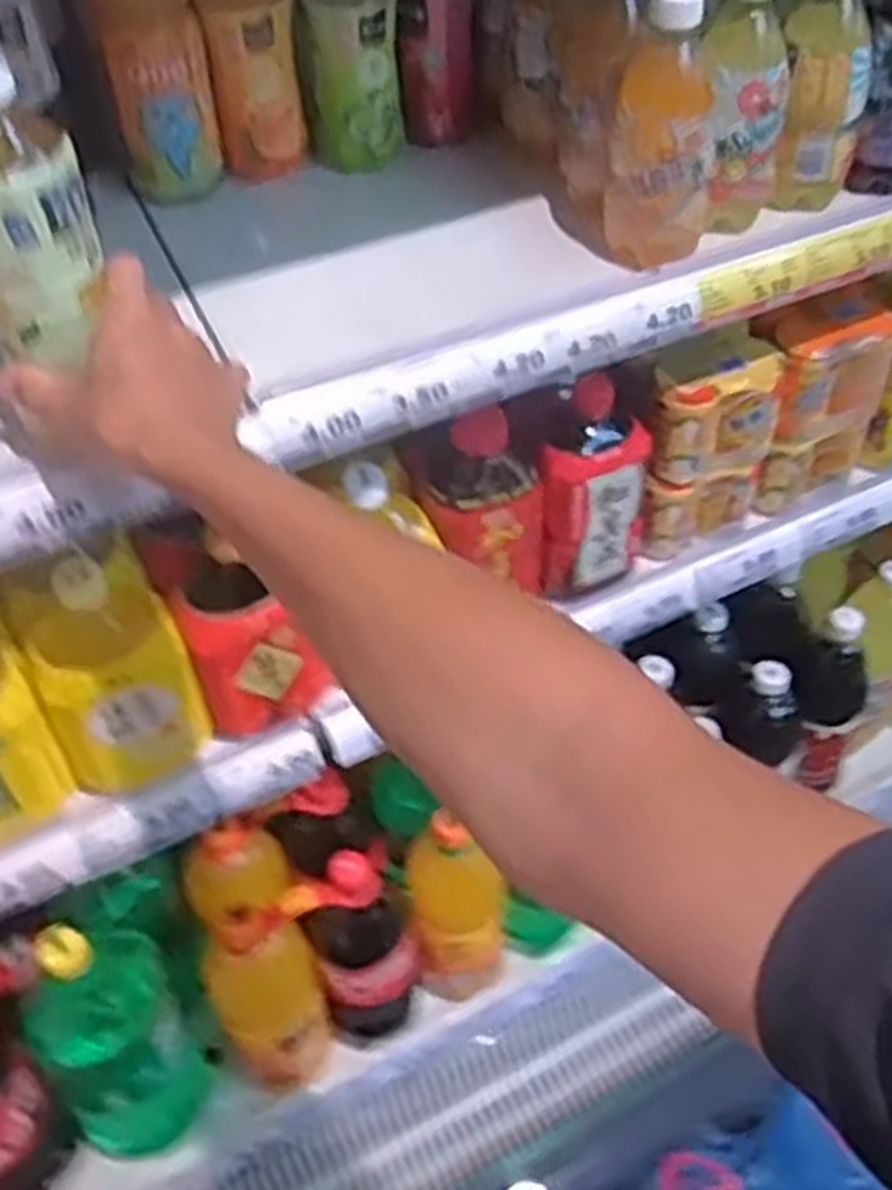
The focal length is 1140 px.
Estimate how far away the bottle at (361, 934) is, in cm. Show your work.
Opposite edges: (334, 852), (392, 1035)
Real span ≈ 16.8 cm
Span in the image = √((392 − 334)² + (1035 − 852)²) = 192 px
Distance from the camera = focal length × real span ÷ span in the image = 1140 × 16.8 ÷ 192 = 99.8 cm
